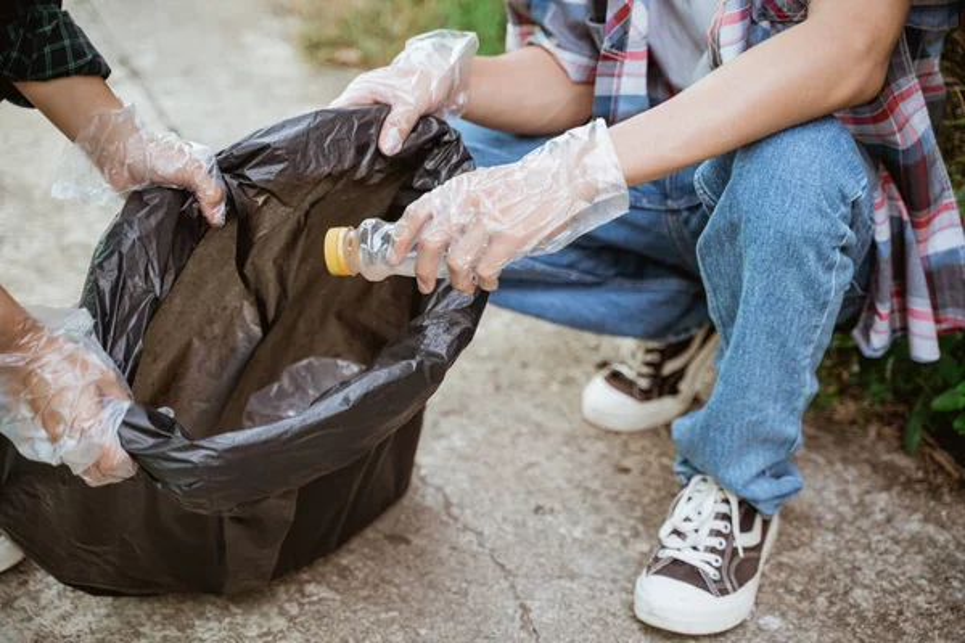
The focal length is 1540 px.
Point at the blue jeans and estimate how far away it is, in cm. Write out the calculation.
Pixel: (727, 275)
Edges: (457, 124), (814, 372)
Size in pixels = sqrt((814 - 457)**2 + (372 - 124)**2) = 435 px
Actual size ~ 44.6 cm
Depth = focal length * actual size / size in pixels = 1540 * 44.6 / 435 = 157.9 cm
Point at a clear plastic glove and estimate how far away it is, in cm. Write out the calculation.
Pixel: (513, 209)
Edges: (394, 264), (616, 164)
Size in pixels = sqrt((616 - 394)**2 + (264 - 164)**2) = 243 px
Actual size ~ 23.4 cm
Depth = focal length * actual size / size in pixels = 1540 * 23.4 / 243 = 148.3 cm
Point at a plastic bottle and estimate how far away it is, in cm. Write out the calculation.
Pixel: (367, 253)
Edges: (325, 245), (444, 267)
Size in pixels = sqrt((444 - 325)**2 + (267 - 245)**2) = 121 px
Actual size ~ 11.8 cm
Depth = focal length * actual size / size in pixels = 1540 * 11.8 / 121 = 150.2 cm
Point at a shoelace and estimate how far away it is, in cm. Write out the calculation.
Pixel: (700, 526)
Edges: (689, 563), (714, 481)
Size in pixels = sqrt((714 - 689)**2 + (563 - 481)**2) = 86 px
Actual size ~ 9.2 cm
Depth = focal length * actual size / size in pixels = 1540 * 9.2 / 86 = 164.7 cm
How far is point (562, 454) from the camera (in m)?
1.862
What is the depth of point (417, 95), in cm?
161.2
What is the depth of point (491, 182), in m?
1.486
